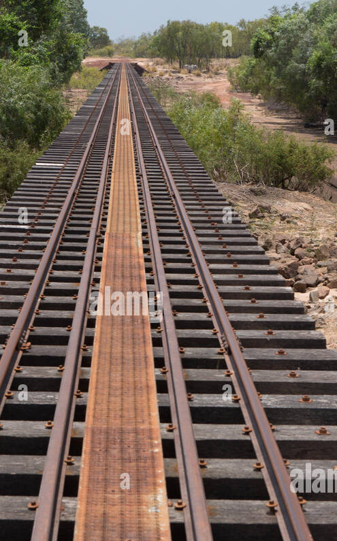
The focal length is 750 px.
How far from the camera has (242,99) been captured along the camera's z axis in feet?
182

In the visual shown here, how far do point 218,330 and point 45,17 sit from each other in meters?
32.3

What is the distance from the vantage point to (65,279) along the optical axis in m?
8.17

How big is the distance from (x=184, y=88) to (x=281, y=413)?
5769cm

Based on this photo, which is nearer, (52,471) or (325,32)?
(52,471)

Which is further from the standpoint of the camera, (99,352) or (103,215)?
(103,215)

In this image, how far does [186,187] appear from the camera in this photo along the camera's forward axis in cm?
1371

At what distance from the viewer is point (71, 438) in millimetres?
4681

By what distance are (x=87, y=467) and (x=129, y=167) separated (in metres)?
11.7

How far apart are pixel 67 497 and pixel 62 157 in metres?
13.5

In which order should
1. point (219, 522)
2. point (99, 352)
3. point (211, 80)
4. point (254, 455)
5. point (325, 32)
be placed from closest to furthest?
point (219, 522), point (254, 455), point (99, 352), point (325, 32), point (211, 80)

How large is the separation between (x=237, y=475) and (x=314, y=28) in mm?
37261

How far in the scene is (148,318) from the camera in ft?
22.3

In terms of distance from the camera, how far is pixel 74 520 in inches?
152

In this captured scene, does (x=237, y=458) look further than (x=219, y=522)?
Yes

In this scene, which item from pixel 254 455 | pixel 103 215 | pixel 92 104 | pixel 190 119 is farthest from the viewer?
pixel 92 104

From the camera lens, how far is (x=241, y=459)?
15.3ft

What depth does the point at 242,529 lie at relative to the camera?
3934mm

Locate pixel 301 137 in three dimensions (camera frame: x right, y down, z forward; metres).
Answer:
(5.65, -5.58, 32.82)

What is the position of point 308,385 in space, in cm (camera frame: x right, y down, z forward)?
(106, 87, 565)

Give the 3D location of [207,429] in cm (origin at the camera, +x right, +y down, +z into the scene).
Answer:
(26, 105, 491)

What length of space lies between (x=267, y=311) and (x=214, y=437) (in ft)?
9.00

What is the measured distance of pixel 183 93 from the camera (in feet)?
147
